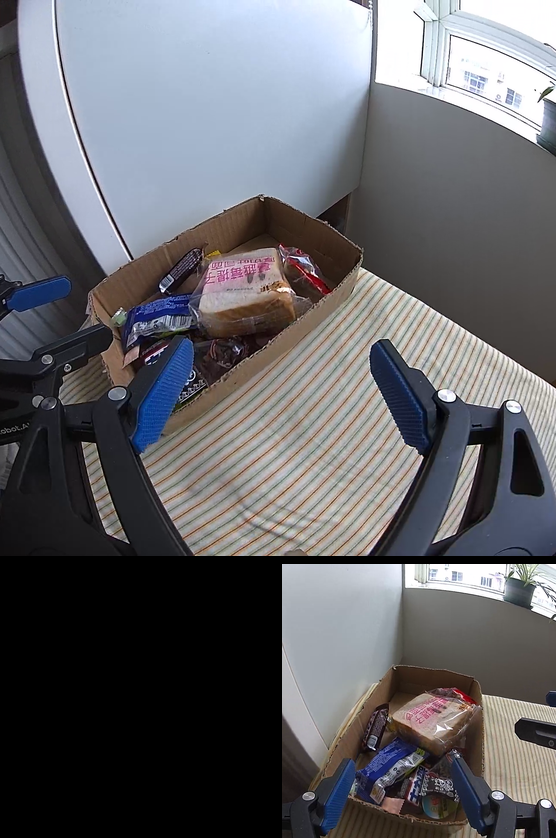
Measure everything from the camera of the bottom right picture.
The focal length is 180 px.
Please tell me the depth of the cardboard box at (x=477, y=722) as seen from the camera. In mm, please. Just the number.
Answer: 243
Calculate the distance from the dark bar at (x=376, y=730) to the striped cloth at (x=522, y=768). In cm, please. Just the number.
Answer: 24.1
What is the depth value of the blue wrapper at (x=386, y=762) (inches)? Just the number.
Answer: 8.5
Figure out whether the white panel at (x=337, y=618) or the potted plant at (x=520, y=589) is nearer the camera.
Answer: white panel
